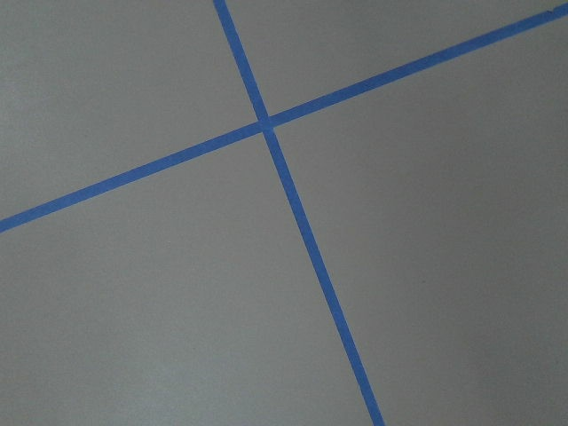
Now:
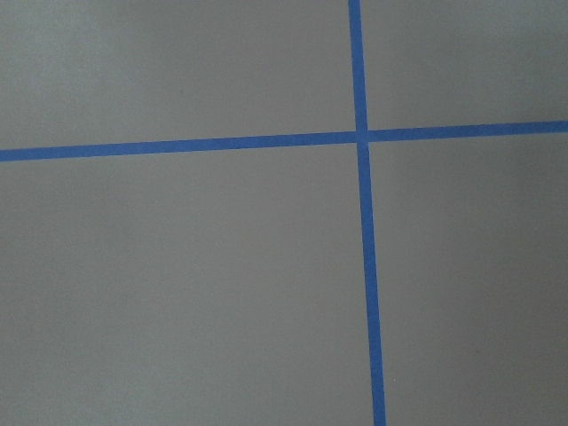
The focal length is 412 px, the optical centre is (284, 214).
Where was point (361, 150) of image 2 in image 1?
[269, 137]
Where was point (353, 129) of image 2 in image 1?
[255, 119]
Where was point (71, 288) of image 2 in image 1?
[57, 341]
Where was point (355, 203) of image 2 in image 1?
[278, 187]
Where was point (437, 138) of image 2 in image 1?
[334, 103]
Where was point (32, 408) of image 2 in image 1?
out of view
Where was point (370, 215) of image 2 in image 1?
[295, 193]
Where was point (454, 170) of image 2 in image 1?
[359, 129]
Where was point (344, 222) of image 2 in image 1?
[274, 207]
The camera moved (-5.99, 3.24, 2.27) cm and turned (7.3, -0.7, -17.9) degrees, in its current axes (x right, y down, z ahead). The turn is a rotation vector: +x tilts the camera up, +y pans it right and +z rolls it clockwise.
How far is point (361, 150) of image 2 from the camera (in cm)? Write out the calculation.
Match in image 1: (269, 137)
Lens distortion: small
With the camera's turn undone = (269, 137) rotated by (-7.3, 0.7, 17.9) degrees = (290, 189)
Disparity in x = 290 - 361 = -71 px
Pixels from centre = 290 - 284 = 6 px
Depth = (focal length * move right - pixels from centre * move ahead) / disparity = (412 * (-5.99) - 6 * 2.27) / (-71) = (-2467.88 - 13.62) / (-71) = -2481.5 / (-71) = 35.0 cm
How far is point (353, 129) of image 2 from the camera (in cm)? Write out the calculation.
Match in image 1: (255, 119)
Lens distortion: small
With the camera's turn undone = (255, 119) rotated by (-7.3, 0.7, 17.9) degrees = (282, 169)
Disparity in x = 282 - 353 = -71 px
Pixels from centre = 282 - 284 = -2 px
Depth = (focal length * move right - pixels from centre * move ahead) / disparity = (412 * (-5.99) - (-2) * 2.27) / (-71) = (-2467.88 - (-4.54)) / (-71) = -2463.34 / (-71) = 34.7 cm
